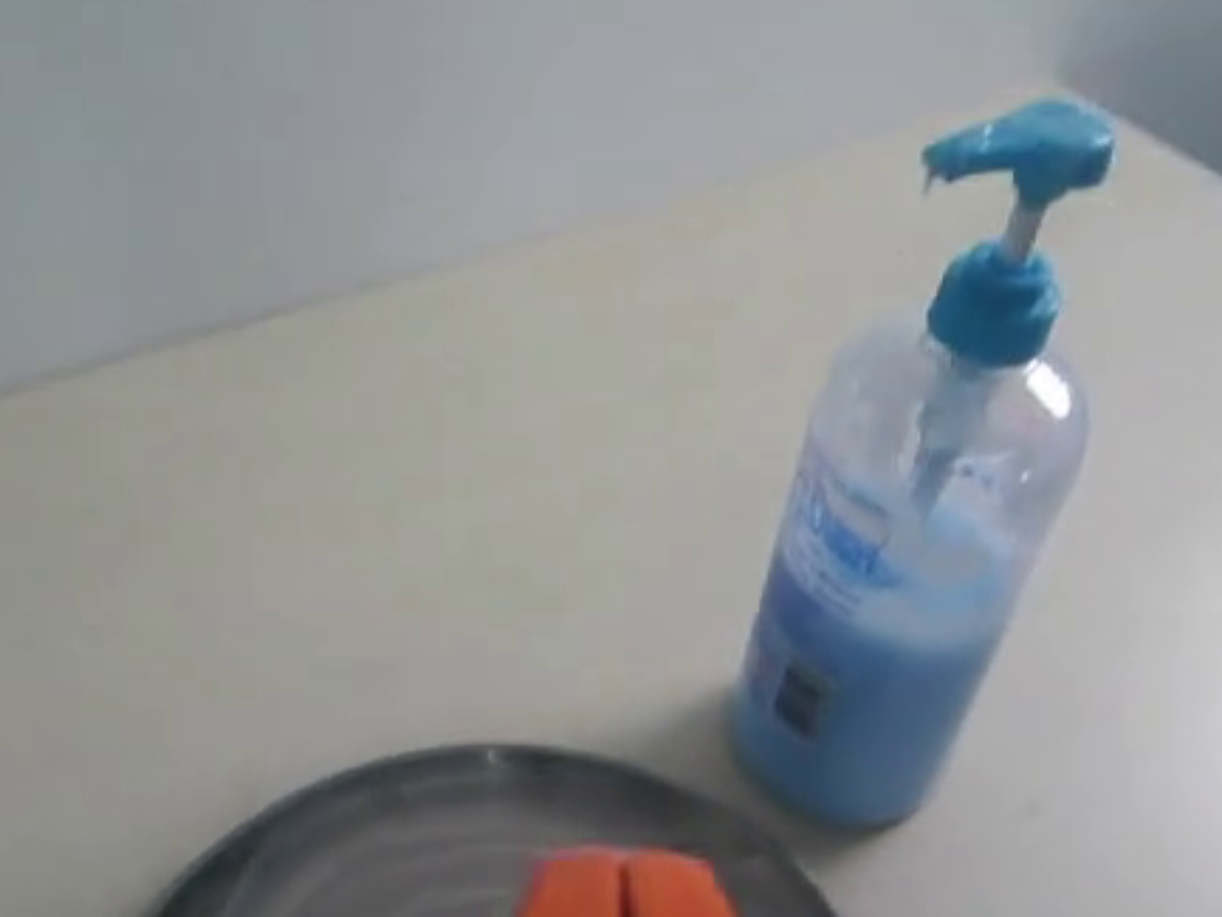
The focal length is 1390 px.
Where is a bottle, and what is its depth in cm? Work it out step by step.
Location: (946, 433)
Endpoints: (817, 406), (1056, 508)
Span in pixels = √((1056 - 817)² + (508 - 406)²) = 260 px
Physical span ≈ 8.0 cm
Distance from the camera = focal length · physical span / span in pixels = 1390 · 8.0 / 260 = 42.8 cm
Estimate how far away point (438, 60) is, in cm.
65.8
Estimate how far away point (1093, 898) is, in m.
0.517
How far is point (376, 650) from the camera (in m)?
0.562
